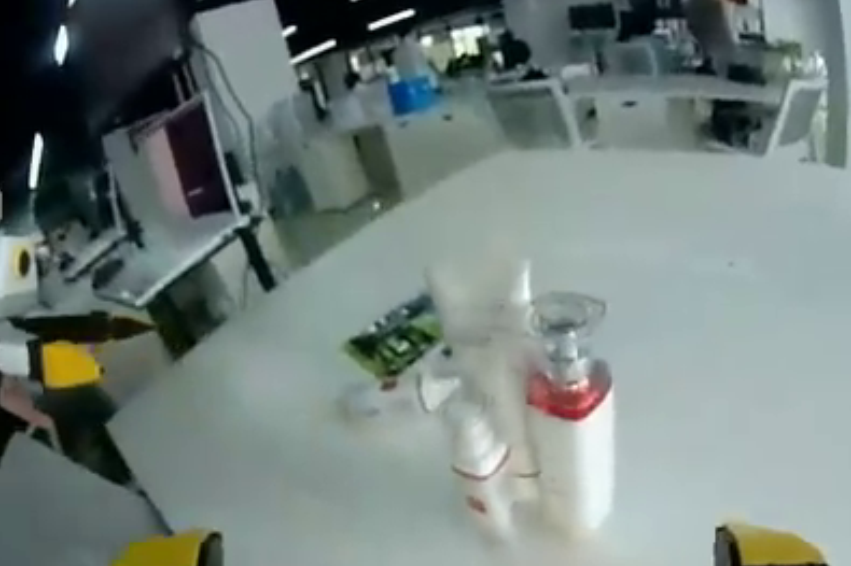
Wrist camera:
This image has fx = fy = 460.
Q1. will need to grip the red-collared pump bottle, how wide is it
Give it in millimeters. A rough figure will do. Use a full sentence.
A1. To grasp the red-collared pump bottle, the gripper must open about 44 mm.

